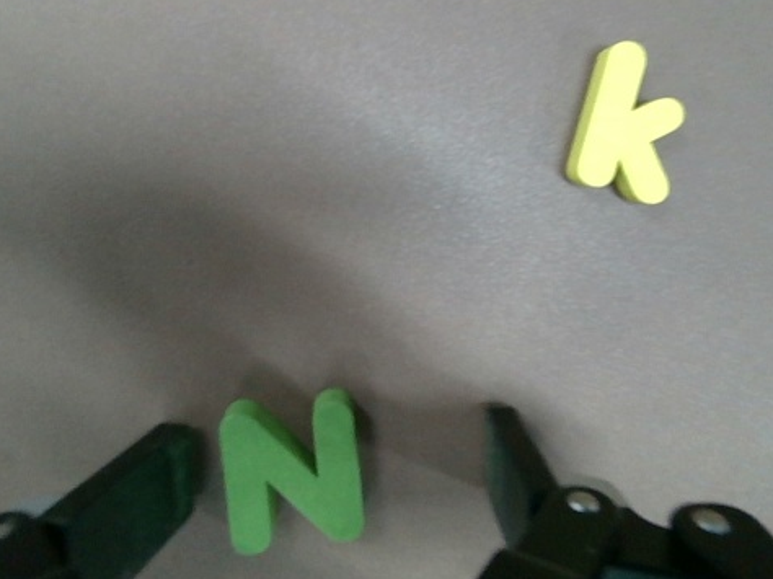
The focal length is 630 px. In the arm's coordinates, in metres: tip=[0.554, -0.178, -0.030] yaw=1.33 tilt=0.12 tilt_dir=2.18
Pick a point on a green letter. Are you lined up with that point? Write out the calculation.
Green letter: at (268, 464)
Where the gripper would land: (336, 426)
Gap right in the picture ≈ -0.016 m
Gap up in the picture ≈ 0.003 m
Picture right, in the arm's axes = (cos(yaw), sin(yaw)) = (cos(1.33), sin(1.33)) = (0.238, 0.971)
Picture up, in the arm's axes = (-sin(yaw), cos(yaw)) = (-0.971, 0.238)
Move = gap right × picture right + gap up × picture up = -0.016 × (0.238, 0.971) + 0.003 × (-0.971, 0.238) = (-0.007, -0.015) m
New position = tip + move = (0.554, -0.178) + (-0.007, -0.015) = (0.547, -0.193) m
Distance to move = √((-0.007)² + (-0.015)²) = 0.017 m
Lined up (within 0.02 m)? 0.017 < 0.02, so yes
